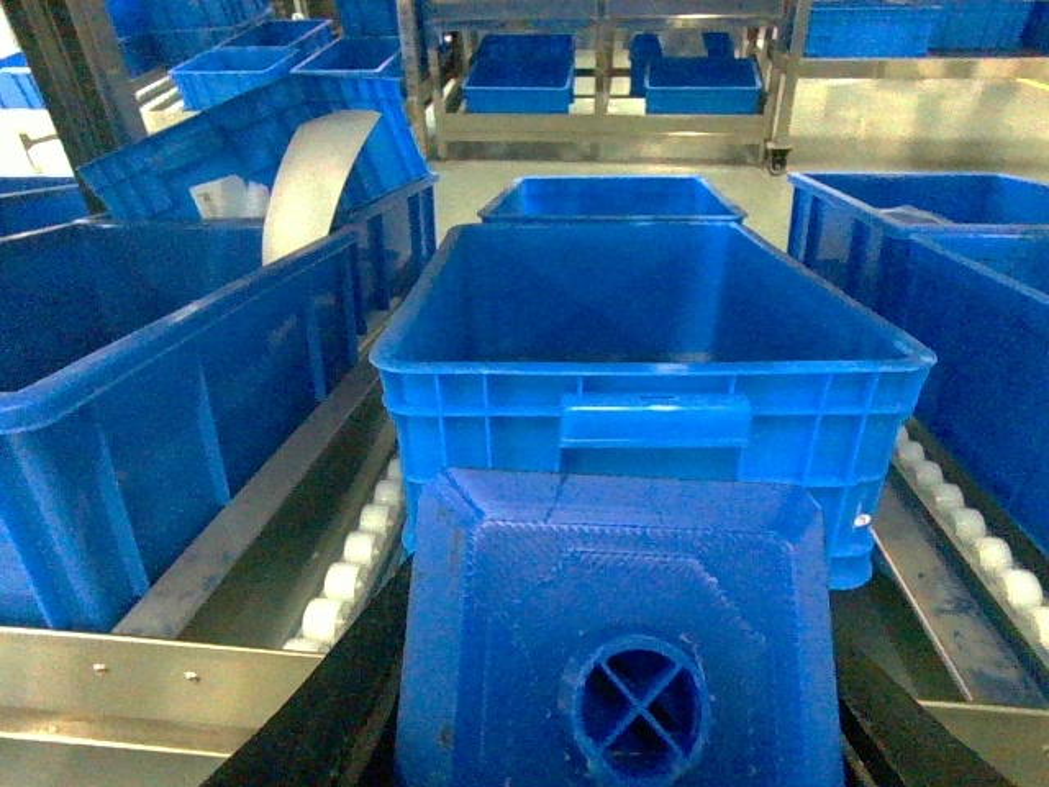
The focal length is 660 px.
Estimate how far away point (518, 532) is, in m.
0.064
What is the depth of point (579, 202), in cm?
115.7
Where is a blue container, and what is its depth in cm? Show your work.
Position in the image: (690, 681)
Edges: (408, 628), (830, 628)
Apparent size = 830 - 408 = 422 px
Real size ≈ 4.2 cm
Depth = focal length × real size / apparent size = 660 × 4.2 / 422 = 6.6 cm
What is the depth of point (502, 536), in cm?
6.3
